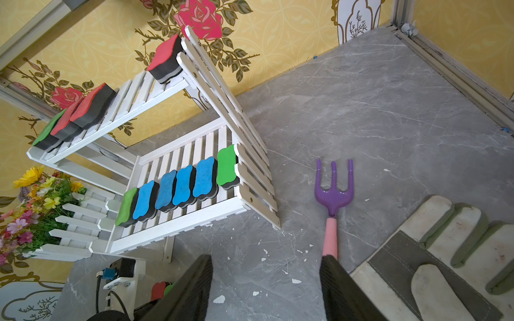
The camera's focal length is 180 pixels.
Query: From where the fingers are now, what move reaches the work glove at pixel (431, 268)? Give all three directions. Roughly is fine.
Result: The displacement from the fingertips to the work glove at pixel (431, 268) in the end-effector frame is 230 mm right, 145 mm down and 100 mm forward.
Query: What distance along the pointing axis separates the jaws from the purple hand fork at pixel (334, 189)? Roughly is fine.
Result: In the pointing direction, the distance still to close between the jaws and the purple hand fork at pixel (334, 189) is 234 mm.
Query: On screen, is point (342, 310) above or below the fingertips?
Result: Point (342, 310) appears below the fingertips in the frame.
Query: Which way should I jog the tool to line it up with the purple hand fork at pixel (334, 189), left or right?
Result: From the hand's current position, the purple hand fork at pixel (334, 189) is to the right.
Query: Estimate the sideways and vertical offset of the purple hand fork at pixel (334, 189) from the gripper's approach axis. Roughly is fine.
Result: The in-plane displacement from the gripper axis to the purple hand fork at pixel (334, 189) amounts to 138 mm right and 116 mm down.
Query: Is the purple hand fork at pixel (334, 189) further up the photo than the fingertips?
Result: Yes.
